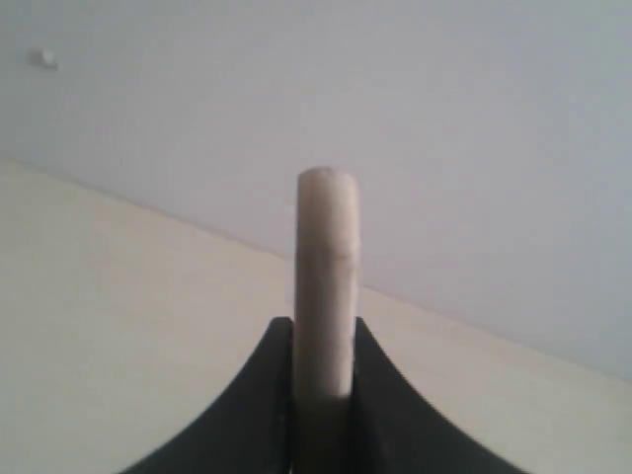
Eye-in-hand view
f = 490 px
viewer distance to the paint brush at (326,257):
80 millimeters
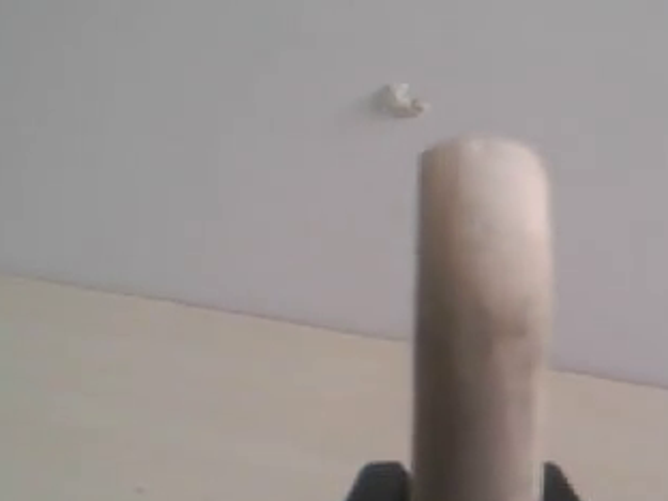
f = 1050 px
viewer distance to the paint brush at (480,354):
80 millimeters
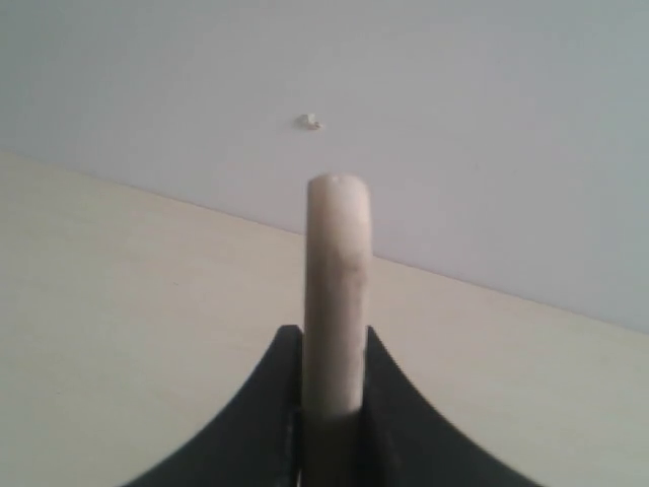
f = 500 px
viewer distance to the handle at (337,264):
80 millimeters
